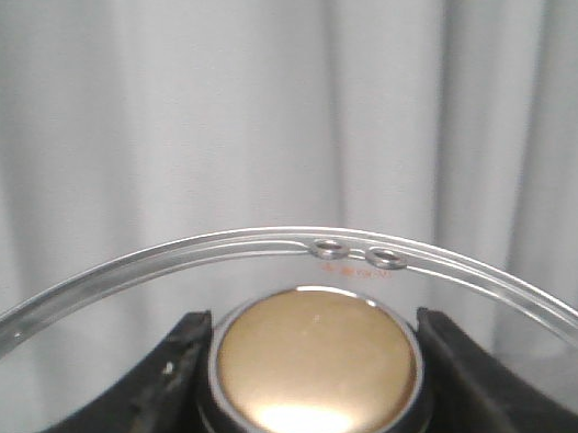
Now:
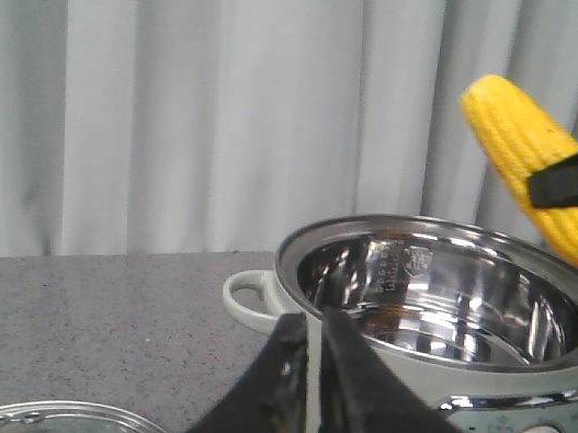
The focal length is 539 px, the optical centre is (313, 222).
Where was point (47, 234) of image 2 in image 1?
out of view
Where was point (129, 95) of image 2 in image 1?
[10, 229]
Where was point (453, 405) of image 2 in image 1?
out of view
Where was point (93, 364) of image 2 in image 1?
out of view
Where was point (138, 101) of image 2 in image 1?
[25, 233]
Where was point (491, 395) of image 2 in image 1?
out of view
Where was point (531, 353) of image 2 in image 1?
out of view
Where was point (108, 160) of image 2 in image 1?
out of view
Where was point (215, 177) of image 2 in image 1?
[152, 308]
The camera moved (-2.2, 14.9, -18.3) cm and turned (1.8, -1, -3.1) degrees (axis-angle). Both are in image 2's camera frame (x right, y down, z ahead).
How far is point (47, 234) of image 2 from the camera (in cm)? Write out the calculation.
Match in image 1: out of view, so can't triangulate
Depth by eye ≈ 67.5 cm
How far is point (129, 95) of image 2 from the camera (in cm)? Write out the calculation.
Match in image 1: (10, 229)
Lens distortion: small
Corrected for the turn = (10, 229) rotated by (-1.8, 1, 3.1) degrees = (22, 230)
Disparity in y = 230 - 95 = 135 px
Pixels from centre = 230 - 222 = 8 px
Depth = (focal length × move down - pixels from centre × move ahead) / disparity = (539 × 14.9 - 8 × (-18.3)) / 135 = (8031.1 - (-146.4)) / 135 = 8177.5 / 135 = 60.6 cm
